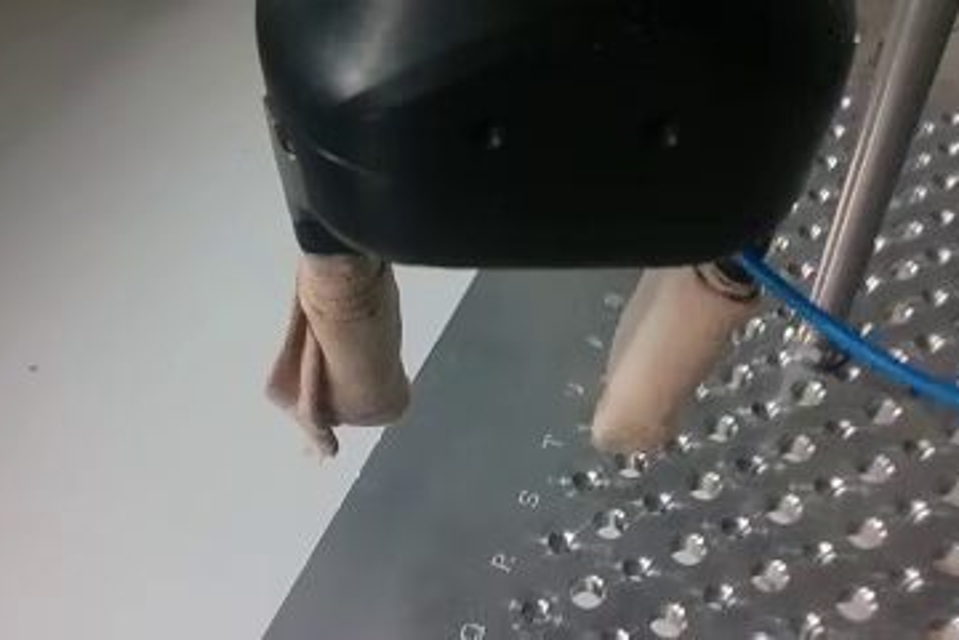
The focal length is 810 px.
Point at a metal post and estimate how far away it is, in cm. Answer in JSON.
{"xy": [915, 33], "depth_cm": 16.8}
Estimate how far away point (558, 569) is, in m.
0.208
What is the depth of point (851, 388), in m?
0.236
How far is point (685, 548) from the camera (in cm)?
20.8
